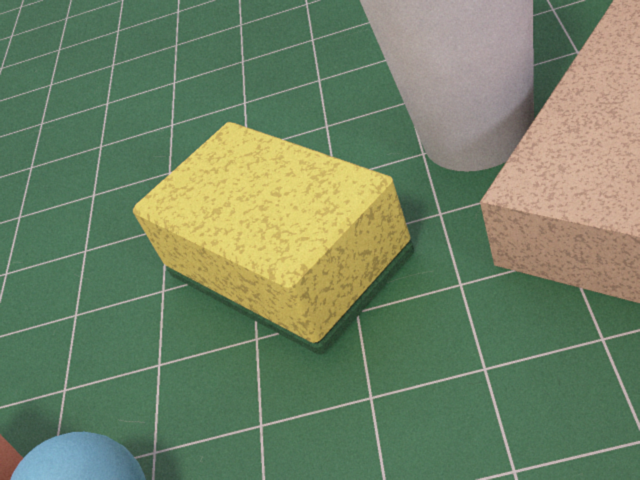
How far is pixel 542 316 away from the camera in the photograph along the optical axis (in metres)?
0.300

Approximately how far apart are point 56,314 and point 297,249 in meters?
0.129

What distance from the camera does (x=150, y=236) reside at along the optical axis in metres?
0.348

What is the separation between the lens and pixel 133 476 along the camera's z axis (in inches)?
10.58

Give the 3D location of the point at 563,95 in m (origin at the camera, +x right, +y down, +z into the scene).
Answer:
(0.088, -0.052, 0.324)

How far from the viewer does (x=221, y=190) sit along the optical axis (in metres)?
0.333

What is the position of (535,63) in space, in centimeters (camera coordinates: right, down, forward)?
(9.6, -7.9, 39.7)

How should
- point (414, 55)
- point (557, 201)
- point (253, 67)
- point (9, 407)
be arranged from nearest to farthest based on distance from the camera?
point (557, 201) → point (414, 55) → point (9, 407) → point (253, 67)

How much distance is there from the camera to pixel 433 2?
0.297 m

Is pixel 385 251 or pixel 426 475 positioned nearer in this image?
pixel 426 475

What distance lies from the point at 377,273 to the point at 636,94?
110mm

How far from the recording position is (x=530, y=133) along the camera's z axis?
1.032 feet

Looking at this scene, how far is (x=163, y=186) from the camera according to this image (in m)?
0.345

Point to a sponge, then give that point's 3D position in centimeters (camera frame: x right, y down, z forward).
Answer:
(278, 232), at (-1.4, -0.3, 30.7)

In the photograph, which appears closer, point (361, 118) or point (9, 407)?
point (9, 407)

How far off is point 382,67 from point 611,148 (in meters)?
0.157

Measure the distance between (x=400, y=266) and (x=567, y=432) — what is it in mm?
92

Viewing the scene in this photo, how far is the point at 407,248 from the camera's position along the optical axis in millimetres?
333
